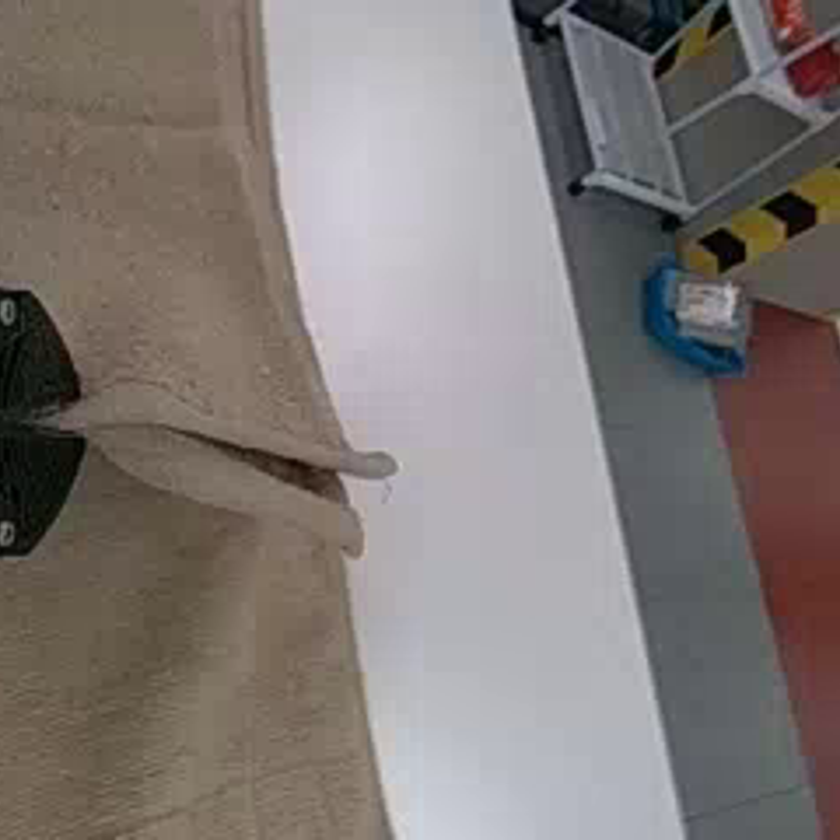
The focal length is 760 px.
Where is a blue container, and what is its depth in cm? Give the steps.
Position in the image: (666, 330)
Edge pixels: (646, 297), (742, 339)
Apparent span = √((742 − 646)² + (339 − 297)²) = 105 px
Real span ≈ 26.4 cm
Depth = focal length × real span ÷ apparent span = 760 × 26.4 ÷ 105 = 191.1 cm
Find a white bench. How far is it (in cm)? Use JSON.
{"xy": [460, 435], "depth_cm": 39.6}
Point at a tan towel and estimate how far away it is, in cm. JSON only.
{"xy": [57, 698], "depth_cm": 24.8}
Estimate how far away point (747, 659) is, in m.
1.748
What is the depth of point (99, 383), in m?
0.282
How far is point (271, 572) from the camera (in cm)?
30.1
